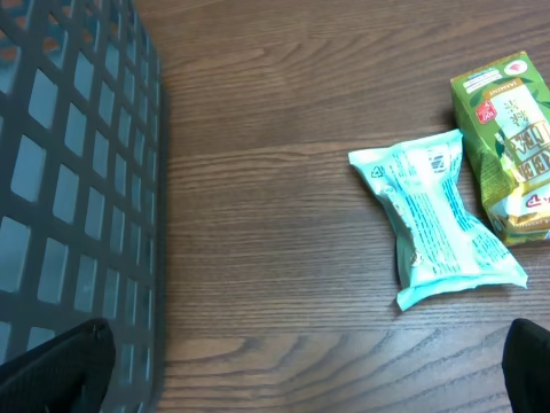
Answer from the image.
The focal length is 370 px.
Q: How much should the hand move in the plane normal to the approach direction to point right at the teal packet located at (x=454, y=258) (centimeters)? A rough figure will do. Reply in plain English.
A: In gripper coordinates, pointing the fingers straight at the teal packet located at (x=454, y=258) calls for a shift of 10 cm right and 6 cm down.
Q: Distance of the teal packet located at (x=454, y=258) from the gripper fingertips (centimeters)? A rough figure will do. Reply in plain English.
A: The teal packet located at (x=454, y=258) is located 17 cm from the end effector's fingertips.
